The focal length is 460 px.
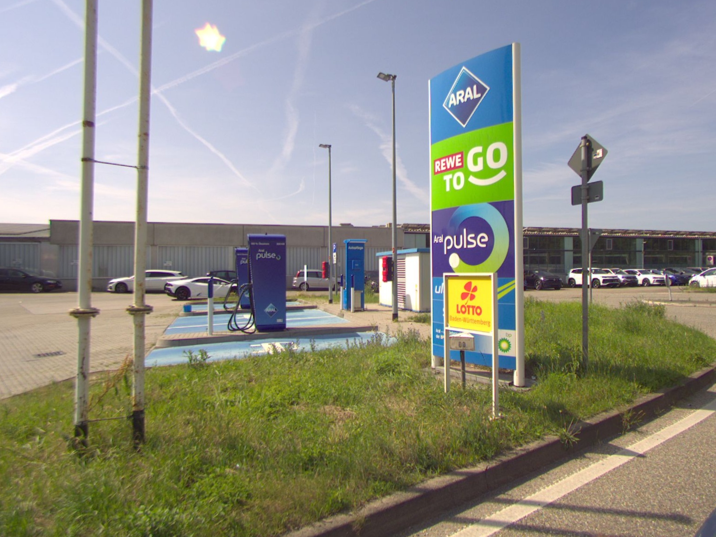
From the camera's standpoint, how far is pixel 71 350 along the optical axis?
1044 centimetres

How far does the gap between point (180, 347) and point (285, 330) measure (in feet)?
7.44

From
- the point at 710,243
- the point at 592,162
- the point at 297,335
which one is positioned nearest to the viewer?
the point at 592,162

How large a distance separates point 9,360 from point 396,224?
8.71 meters

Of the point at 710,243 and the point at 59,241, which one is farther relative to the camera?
the point at 710,243

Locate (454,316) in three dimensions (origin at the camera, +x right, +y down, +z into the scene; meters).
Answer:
(0.91, 0.43, 4.32)

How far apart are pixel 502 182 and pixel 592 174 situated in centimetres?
109

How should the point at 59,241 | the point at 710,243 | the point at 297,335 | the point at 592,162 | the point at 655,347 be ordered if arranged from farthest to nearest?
1. the point at 710,243
2. the point at 59,241
3. the point at 297,335
4. the point at 655,347
5. the point at 592,162

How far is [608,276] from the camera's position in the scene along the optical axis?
3571cm

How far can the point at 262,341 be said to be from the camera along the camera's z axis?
10037 millimetres

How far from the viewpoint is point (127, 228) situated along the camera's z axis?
3207 cm

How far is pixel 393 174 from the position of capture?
11868 mm

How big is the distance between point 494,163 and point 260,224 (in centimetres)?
3023

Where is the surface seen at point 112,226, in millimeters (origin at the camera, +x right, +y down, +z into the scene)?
(-16571, -2747, 31843)

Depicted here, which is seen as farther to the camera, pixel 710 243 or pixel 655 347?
pixel 710 243

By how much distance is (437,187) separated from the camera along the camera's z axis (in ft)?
20.2

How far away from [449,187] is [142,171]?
3.71 metres

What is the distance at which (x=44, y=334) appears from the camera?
12555mm

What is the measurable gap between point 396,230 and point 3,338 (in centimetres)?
1027

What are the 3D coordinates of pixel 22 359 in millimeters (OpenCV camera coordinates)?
(-6656, 1740, 9477)

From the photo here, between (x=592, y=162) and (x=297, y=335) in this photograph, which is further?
(x=297, y=335)

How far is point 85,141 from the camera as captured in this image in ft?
10.9

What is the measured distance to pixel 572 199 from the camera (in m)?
5.63
